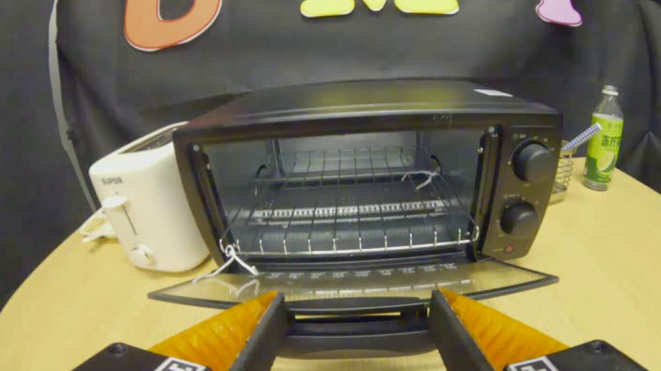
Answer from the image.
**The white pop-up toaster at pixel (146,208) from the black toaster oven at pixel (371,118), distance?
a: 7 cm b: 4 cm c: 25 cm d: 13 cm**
c

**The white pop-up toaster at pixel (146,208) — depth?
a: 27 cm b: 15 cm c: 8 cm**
a

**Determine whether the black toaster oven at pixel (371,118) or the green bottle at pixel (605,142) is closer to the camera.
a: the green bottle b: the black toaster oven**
b

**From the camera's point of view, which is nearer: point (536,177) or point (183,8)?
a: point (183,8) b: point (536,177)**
b

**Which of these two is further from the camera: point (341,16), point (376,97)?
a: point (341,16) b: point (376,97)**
a

